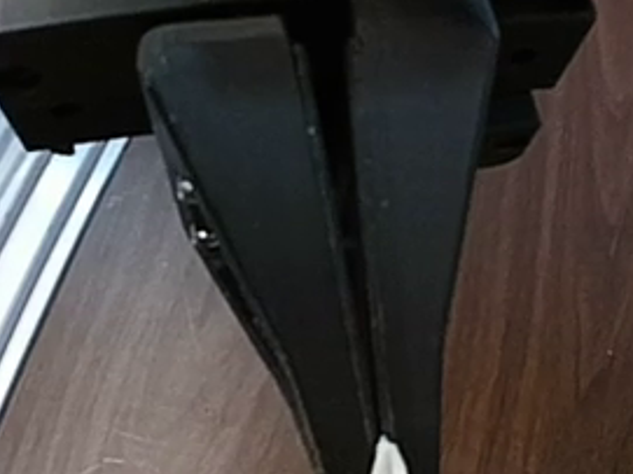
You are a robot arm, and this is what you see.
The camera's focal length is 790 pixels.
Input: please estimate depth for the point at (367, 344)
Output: approximately 9.9 centimetres
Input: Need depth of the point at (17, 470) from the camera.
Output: approximately 35.5 centimetres
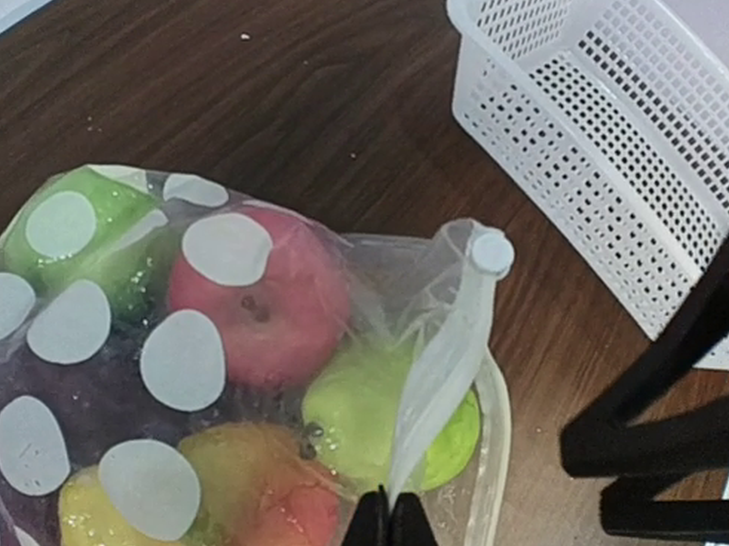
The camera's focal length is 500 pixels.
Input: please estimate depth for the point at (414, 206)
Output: approximately 33.5 centimetres
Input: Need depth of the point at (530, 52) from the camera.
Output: approximately 40.9 centimetres
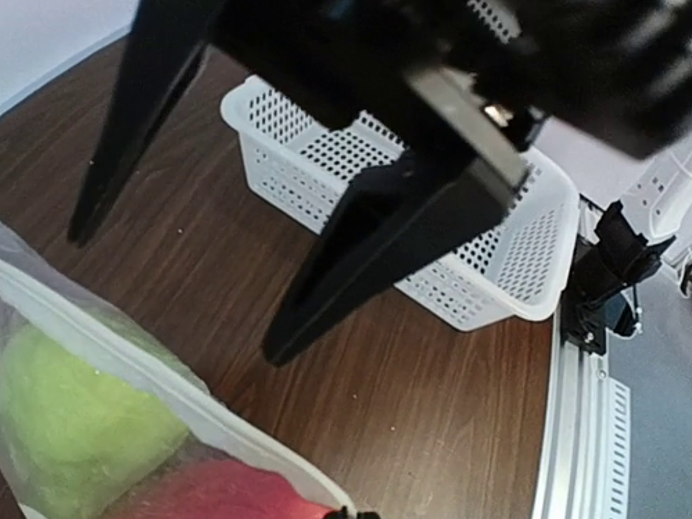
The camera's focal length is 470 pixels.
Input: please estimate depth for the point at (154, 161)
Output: approximately 46.7 centimetres
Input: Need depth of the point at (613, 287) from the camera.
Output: approximately 50.4 centimetres
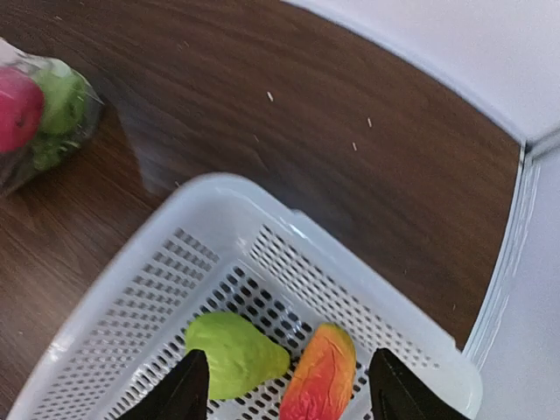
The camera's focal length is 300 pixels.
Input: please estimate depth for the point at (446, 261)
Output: approximately 28.4 centimetres
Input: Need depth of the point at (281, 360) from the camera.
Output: approximately 22.2 centimetres
